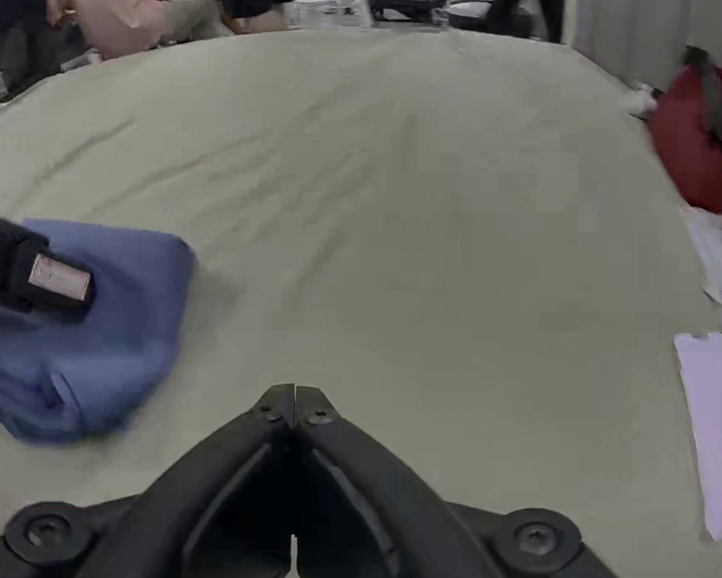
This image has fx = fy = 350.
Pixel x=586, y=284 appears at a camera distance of 25.3 cm.
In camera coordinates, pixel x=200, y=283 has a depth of 24.9 cm.
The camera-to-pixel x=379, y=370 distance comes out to 21.4 cm.
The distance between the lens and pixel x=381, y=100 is 44.6 cm.
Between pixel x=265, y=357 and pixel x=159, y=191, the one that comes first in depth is pixel x=265, y=357.
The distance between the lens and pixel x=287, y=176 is 33.3 cm.
